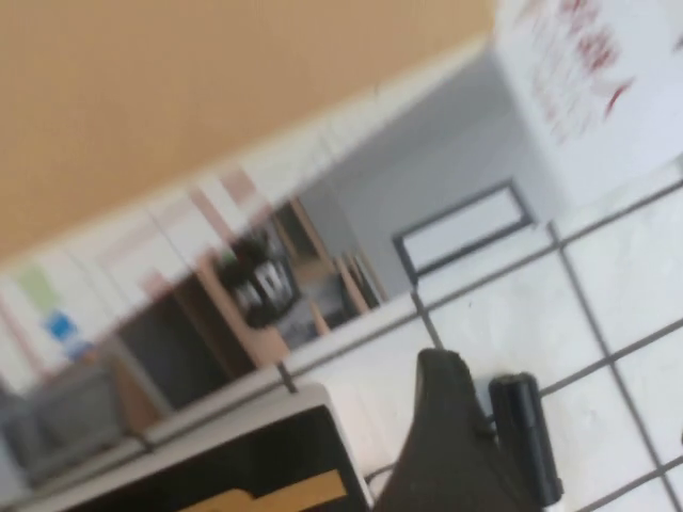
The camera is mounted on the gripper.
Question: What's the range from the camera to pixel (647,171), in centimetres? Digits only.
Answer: 20.7

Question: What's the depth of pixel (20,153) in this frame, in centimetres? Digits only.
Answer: 16.8

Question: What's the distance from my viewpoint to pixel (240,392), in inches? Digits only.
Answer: 7.9

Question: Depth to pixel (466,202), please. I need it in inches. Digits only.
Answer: 8.0

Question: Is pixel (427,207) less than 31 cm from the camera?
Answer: yes

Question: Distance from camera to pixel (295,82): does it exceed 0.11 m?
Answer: yes

